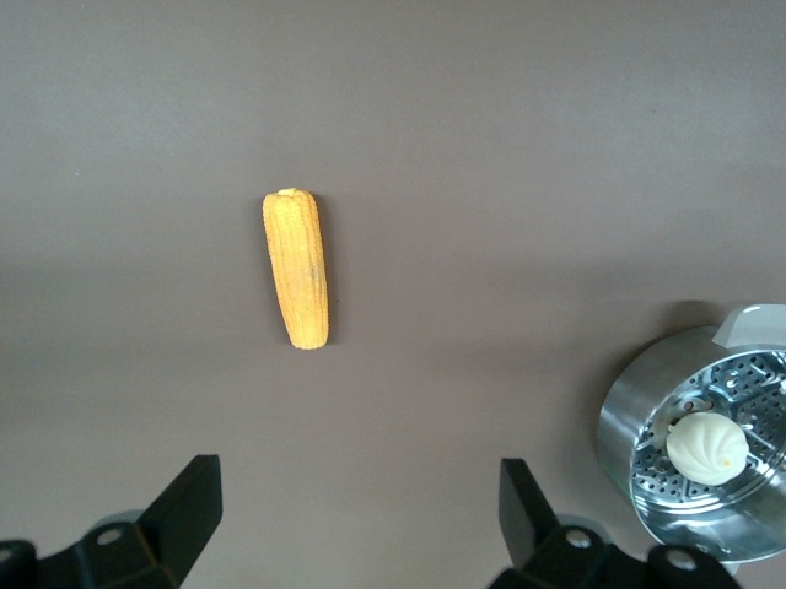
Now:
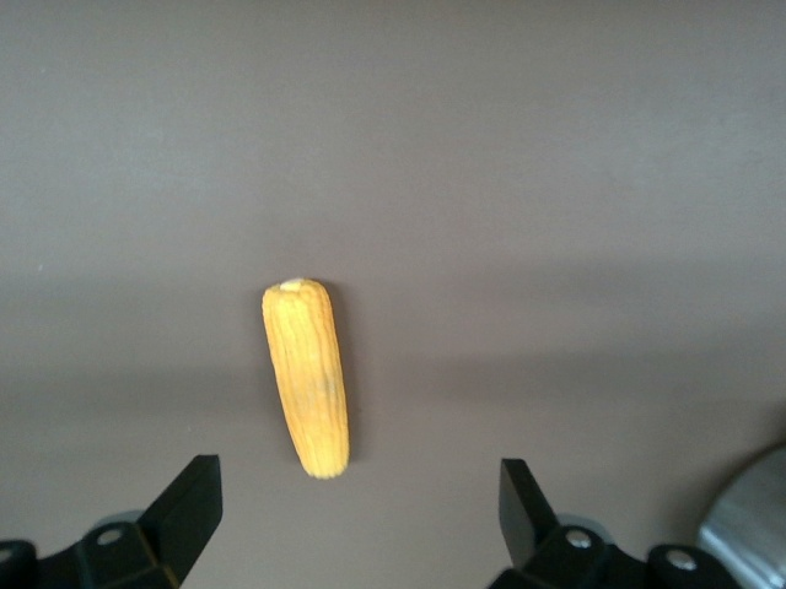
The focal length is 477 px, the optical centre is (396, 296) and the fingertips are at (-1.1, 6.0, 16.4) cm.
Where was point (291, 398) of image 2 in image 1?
[284, 281]
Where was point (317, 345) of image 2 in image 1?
[306, 238]
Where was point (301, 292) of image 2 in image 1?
[294, 196]
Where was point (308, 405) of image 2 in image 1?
[298, 287]
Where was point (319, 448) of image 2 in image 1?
[305, 324]
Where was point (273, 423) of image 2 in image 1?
[267, 310]
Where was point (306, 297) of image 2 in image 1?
[298, 200]
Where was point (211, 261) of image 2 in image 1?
[221, 174]
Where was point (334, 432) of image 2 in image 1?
[317, 312]
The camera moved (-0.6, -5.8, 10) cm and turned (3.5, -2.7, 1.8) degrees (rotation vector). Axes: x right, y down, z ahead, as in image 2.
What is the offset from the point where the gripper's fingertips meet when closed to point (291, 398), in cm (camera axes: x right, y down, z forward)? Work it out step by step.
Match in image 1: (284, 281)
Lens distortion: small
Without the rotation = (284, 281) rotated by (-3.5, 2.7, -1.8) degrees = (308, 313)
Shift in y = 313 - 398 = -85 px
Pixels from centre = 313 - 296 = 17 px
Depth = (focal length × move down - pixels from centre × move ahead) / shift = (477 × (-5.8) - 17 × 10) / (-85) = (-2766.6 - 170) / (-85) = -2936.6 / (-85) = 34.5 cm
Right of the camera = (x - centre x) × depth / focal length = (291 - 396) × 34.5 / 477 = -7.6 cm
Down from the camera = (y - centre y) × depth / focal length = (398 - 296) × 34.5 / 477 = 7.4 cm
Offset = (right, down, depth) - fingertips = (-7.6, 7.4, 34.5) - (-1.1, 6.0, 16.4) = (-6.5, 1.4, 18.1) cm
If I closed now, would that point be between the fingertips? no
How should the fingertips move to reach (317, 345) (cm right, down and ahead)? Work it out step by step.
Match in image 1: (306, 238)
Lens distortion: small
Without the rotation = (306, 238) rotated by (-3.5, 2.7, -1.8) degrees = (328, 270)
Shift in y = 270 - 345 = -75 px
Pixels from centre = 270 - 296 = -26 px
Depth = (focal length × move down - pixels from centre × move ahead) / shift = (477 × (-5.8) - (-26) × 10) / (-75) = (-2766.6 - (-260)) / (-75) = -2506.6 / (-75) = 33.4 cm
Right of the camera = (x - centre x) × depth / focal length = (317 - 396) × 33.4 / 477 = -5.5 cm
Down from the camera = (y - centre y) × depth / focal length = (345 - 296) × 33.4 / 477 = 3.4 cm
Offset = (right, down, depth) - fingertips = (-5.5, 3.4, 33.4) - (-1.1, 6.0, 16.4) = (-4.4, -2.6, 17.0) cm
If I closed now, would that point be between the fingertips? no
